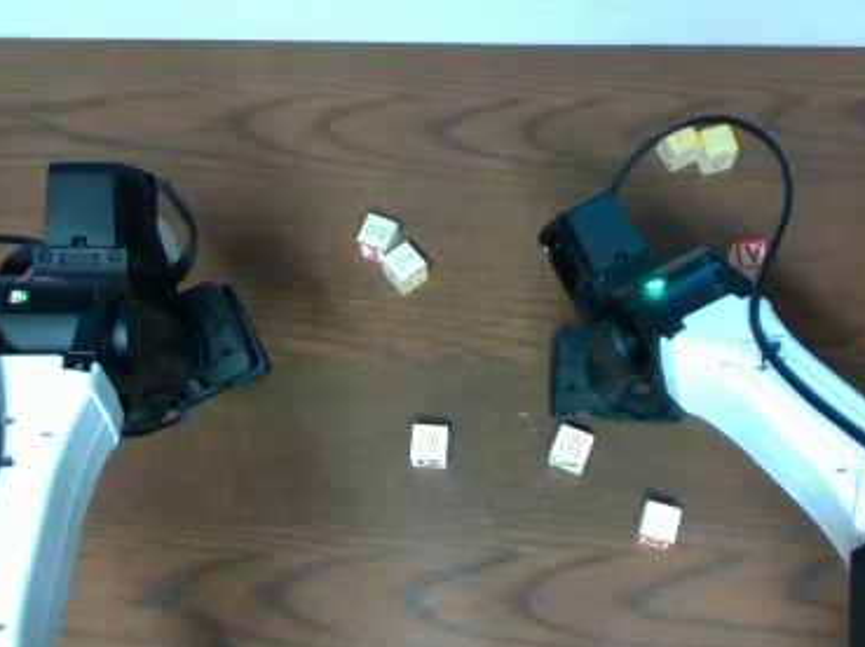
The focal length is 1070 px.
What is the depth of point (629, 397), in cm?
75.3
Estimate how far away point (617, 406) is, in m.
0.792
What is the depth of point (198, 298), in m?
0.700
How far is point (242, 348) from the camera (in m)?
0.696
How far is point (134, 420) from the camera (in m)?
0.703
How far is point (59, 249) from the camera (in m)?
0.579
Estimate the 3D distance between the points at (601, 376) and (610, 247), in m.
0.105
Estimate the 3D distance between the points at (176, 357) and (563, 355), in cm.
28.6
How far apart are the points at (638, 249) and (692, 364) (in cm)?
12.8
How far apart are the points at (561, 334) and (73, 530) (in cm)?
40.7
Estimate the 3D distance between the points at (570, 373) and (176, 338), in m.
0.289
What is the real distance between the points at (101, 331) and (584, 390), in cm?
37.9
